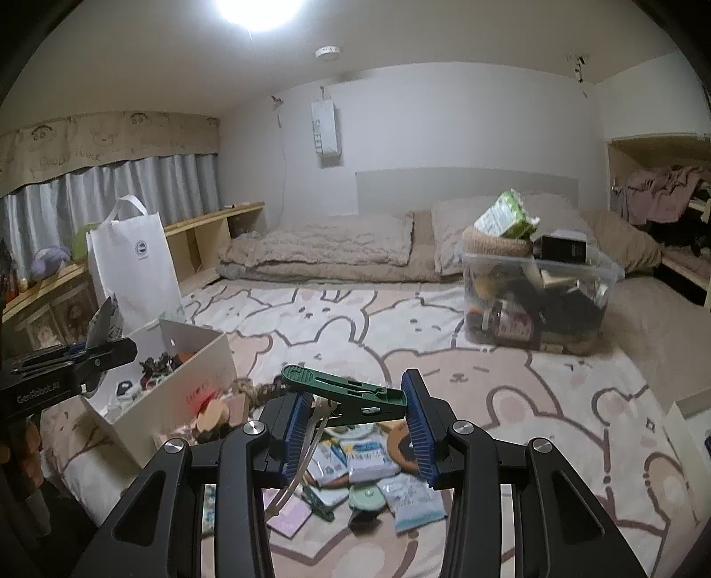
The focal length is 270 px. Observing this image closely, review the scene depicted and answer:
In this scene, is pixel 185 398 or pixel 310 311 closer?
pixel 185 398

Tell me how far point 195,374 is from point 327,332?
13.52 inches

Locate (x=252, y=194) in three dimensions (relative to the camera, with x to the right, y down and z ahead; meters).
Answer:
(-0.628, -0.656, 1.451)

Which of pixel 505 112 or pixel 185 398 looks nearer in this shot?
pixel 185 398

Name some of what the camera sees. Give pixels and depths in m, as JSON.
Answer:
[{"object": "green clip", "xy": [342, 391], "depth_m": 0.103}]

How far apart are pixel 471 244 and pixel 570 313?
0.841 feet

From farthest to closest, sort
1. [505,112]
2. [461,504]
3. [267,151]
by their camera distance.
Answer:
1. [267,151]
2. [505,112]
3. [461,504]

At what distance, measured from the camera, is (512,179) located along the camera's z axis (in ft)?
3.478

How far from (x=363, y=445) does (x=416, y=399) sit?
0.280m

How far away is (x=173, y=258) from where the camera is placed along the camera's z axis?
3.743 feet

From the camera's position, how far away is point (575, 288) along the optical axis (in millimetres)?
411

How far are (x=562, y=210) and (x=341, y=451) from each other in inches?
45.63

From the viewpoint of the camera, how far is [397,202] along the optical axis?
49.59 inches

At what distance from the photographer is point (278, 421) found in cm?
8.2

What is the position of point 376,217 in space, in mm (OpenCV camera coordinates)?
(80, -386, 1163)

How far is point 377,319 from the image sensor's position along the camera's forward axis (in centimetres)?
71.0

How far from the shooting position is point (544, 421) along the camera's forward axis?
32.5 centimetres

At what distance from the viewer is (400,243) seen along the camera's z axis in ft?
3.299
